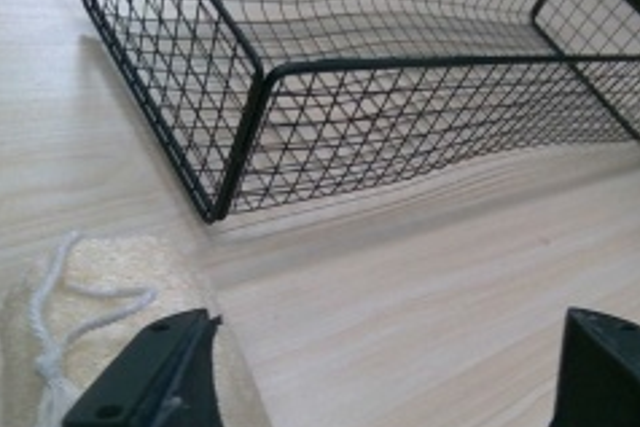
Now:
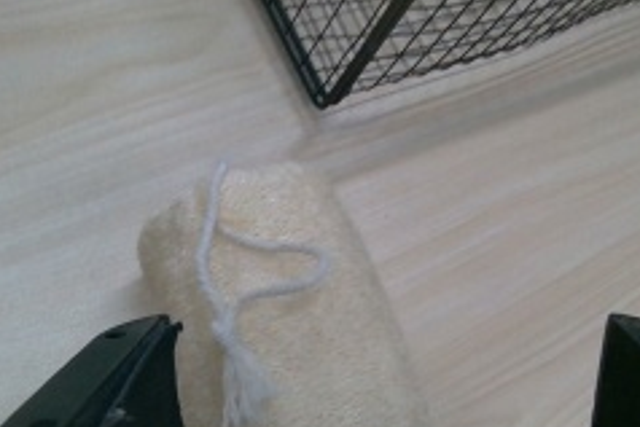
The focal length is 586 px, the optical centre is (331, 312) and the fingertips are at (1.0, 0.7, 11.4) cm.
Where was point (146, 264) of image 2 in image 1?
[1, 332]
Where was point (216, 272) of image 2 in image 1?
[54, 318]
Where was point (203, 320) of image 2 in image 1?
[31, 360]
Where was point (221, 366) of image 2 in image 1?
[40, 397]
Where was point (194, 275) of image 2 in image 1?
[30, 318]
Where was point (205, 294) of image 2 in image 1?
[35, 331]
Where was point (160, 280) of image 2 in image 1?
[7, 337]
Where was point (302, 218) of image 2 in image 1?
[148, 275]
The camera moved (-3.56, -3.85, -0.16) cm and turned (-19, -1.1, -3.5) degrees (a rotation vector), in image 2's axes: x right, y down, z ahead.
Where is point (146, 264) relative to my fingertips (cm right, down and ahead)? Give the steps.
Same point in image 1: (1, 332)
Lens distortion: small
Without the rotation = (1, 332) rotated by (19, 1.1, 3.5) degrees = (5, 112)
Shift in y = 112 − 264 = -152 px
Pixels from centre = 112 − 312 = -200 px
Depth = (focal length × move down − pixels from centre × move ahead) ÷ shift = (586 × (-3.85) − (-200) × (-0.16)) ÷ (-152) = (-2256.1 − 32) ÷ (-152) = -2288.1 ÷ (-152) = 15.1 cm
Right of the camera = (x − centre x) × depth ÷ focal length = (146 − 331) × 15.1 ÷ 586 = -4.8 cm
Down from the camera = (y − centre y) × depth ÷ focal length = (264 − 312) × 15.1 ÷ 586 = -1.2 cm
From the fingertips = (right, down, depth) − fingertips = (-4.8, -1.2, 15.1) − (1.0, 0.7, 11.4) = (-5.8, -1.9, 3.7) cm
If I closed now, would that point be between the fingertips? no
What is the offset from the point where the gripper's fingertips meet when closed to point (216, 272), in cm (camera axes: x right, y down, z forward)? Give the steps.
Same point in image 1: (54, 318)
Lens distortion: small
Without the rotation = (54, 318) rotated by (19, 1.1, 3.5) degrees = (58, 100)
Shift in y = 100 − 272 = -172 px
Pixels from centre = 100 − 312 = -212 px
Depth = (focal length × move down − pixels from centre × move ahead) ÷ shift = (586 × (-3.85) − (-212) × (-0.16)) ÷ (-172) = (-2256.1 − 33.92) ÷ (-172) = -2290.02 ÷ (-172) = 13.3 cm
Right of the camera = (x − centre x) × depth ÷ focal length = (216 − 331) × 13.3 ÷ 586 = -2.6 cm
Down from the camera = (y − centre y) × depth ÷ focal length = (272 − 312) × 13.3 ÷ 586 = -0.9 cm
From the fingertips = (right, down, depth) − fingertips = (-2.6, -0.9, 13.3) − (1.0, 0.7, 11.4) = (-3.6, -1.6, 1.9) cm
If I closed now, would that point be between the fingertips? no
